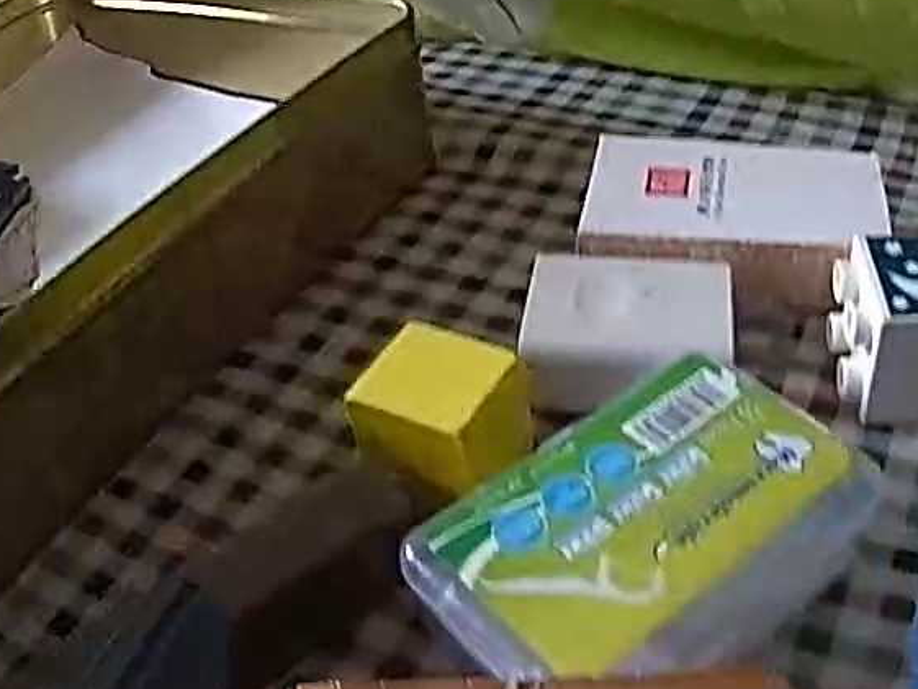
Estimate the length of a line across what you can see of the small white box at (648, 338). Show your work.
True span: about 4.6 cm
Opposite edges: (521, 332), (732, 342)
Span in pixels = sqrt((732 - 521)^2 + (342 - 332)^2) = 211 px
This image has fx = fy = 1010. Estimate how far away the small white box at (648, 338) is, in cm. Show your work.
Depth = focal length * true span / span in pixels = 1010 * 4.6 / 211 = 22.0 cm
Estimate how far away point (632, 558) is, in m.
0.164
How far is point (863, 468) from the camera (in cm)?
17.7
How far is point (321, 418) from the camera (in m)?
0.230
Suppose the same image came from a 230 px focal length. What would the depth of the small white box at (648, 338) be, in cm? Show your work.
Depth = focal length * true span / span in pixels = 230 * 4.6 / 211 = 5.0 cm
